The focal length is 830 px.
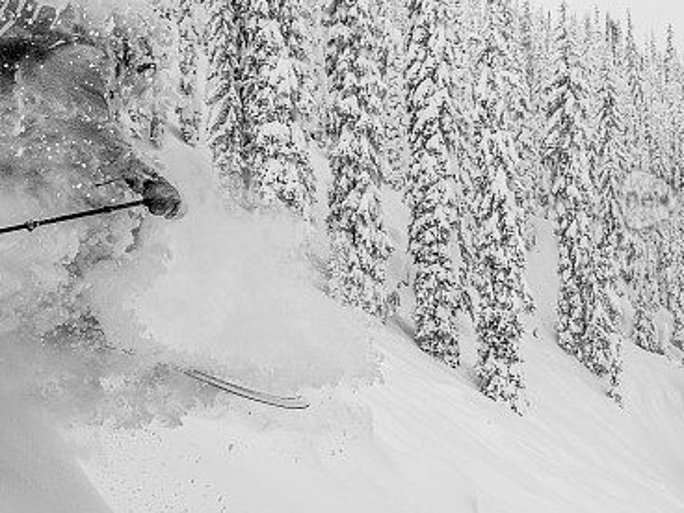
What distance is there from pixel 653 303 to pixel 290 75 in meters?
35.5

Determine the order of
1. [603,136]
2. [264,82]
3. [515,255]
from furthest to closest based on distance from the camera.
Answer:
[603,136] → [515,255] → [264,82]

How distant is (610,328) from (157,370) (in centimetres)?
3349

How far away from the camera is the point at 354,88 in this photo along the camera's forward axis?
25041 millimetres

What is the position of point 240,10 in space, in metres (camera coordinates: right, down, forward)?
(-3.00, -7.27, 23.81)

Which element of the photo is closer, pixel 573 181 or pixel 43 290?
pixel 43 290

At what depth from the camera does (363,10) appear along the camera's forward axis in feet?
81.5

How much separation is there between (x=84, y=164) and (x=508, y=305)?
22801mm

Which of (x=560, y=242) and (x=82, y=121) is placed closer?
(x=82, y=121)

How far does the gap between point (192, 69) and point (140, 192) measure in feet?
135

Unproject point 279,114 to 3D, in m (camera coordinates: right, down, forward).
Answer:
(-1.72, -3.88, 22.19)

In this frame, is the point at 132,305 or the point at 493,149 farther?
the point at 493,149

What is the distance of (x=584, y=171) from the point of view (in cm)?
3750

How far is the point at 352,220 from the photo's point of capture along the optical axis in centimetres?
2469

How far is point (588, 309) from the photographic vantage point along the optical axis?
120ft

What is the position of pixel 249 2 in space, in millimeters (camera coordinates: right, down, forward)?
(-2662, -7298, 23222)

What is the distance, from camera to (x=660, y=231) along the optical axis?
61.4 meters

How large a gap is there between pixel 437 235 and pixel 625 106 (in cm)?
5467

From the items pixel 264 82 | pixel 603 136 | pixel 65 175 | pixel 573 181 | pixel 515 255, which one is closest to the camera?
pixel 65 175

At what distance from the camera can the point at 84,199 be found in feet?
14.7

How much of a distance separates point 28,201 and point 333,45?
2174cm

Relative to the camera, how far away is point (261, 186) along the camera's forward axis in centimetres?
2108

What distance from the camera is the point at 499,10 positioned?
1417 inches
